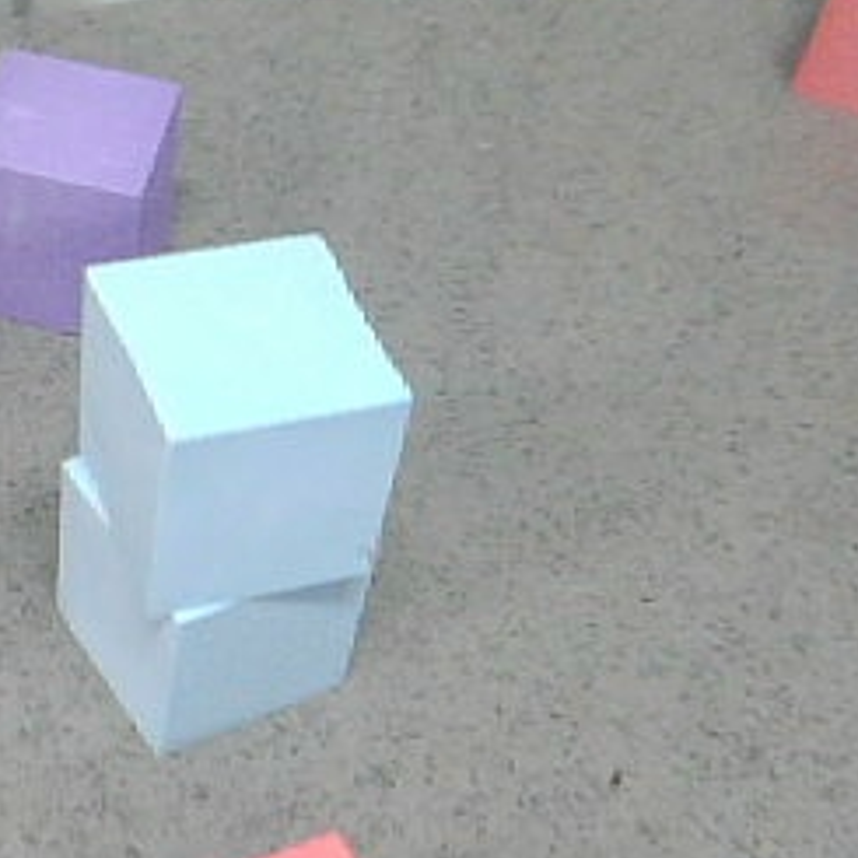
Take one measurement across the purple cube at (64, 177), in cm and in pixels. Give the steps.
Real size ≈ 8.2 cm
Edges: (35, 325), (87, 67)
Apparent size = √((87 - 35)² + (325 - 67)²) = 263 px
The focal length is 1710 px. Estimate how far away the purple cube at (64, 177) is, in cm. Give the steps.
Distance from the camera = focal length · real size / apparent size = 1710 · 8.2 / 263 = 53.3 cm
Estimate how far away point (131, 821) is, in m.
0.447
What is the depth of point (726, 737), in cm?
48.4
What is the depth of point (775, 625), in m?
0.512
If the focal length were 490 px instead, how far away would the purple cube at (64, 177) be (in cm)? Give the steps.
Distance from the camera = focal length · real size / apparent size = 490 · 8.2 / 263 = 15.3 cm
